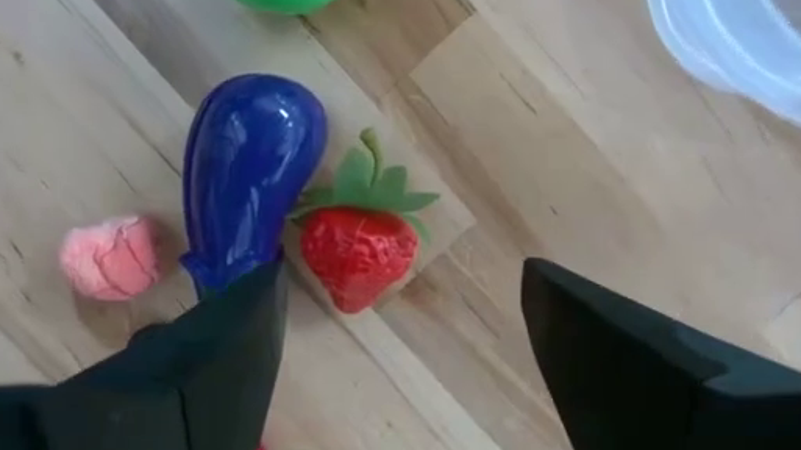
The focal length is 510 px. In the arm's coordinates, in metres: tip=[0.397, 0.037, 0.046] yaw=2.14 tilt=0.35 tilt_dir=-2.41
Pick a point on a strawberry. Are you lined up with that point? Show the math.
Strawberry: pixel (361, 228)
Spot straight below the gripper: (406, 258)
Error right in the image ≈ -0.012 m
Error up in the image ≈ 0.009 m
Image right, in the arm's axes = (cos(yaw), sin(yaw)) = (cos(2.14), sin(2.14)) = (-0.539, 0.842)
Image up, in the arm's axes = (-sin(yaw), cos(yaw)) = (-0.842, -0.539)
Move = error right * image right + error up * image up = -0.012 * (-0.539, 0.842) + 0.009 * (-0.842, -0.539) = (-0.001, -0.015) m
Target = tip + move = (0.397, 0.037) + (-0.001, -0.015) = (0.396, 0.022) m
Distance to move = sqrt((-0.001)^2 + (-0.015)^2) = 0.015 m
Lined up (within 0.02 m)? 0.015 < 0.02, so yes
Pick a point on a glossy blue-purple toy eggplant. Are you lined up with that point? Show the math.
Glossy blue-purple toy eggplant: pixel (256, 138)
Spot straight below the gripper: (406, 258)
Error right in the image ≈ -0.040 m
Error up in the image ≈ 0.034 m
Image right, in the arm's axes = (cos(yaw), sin(yaw)) = (cos(2.14), sin(2.14)) = (-0.539, 0.842)
Image up, in the arm's axes = (-sin(yaw), cos(yaw)) = (-0.842, -0.539)
Move = error right * image right + error up * image up = -0.040 * (-0.539, 0.842) + 0.034 * (-0.842, -0.539) = (-0.007, -0.052) m
Target = tip + move = (0.397, 0.037) + (-0.007, -0.052) = (0.390, -0.015) m
Distance to move = sqrt((-0.007)^2 + (-0.052)^2) = 0.052 m
Lined up (within 0.02 m)? 0.052 >= 0.02, so no
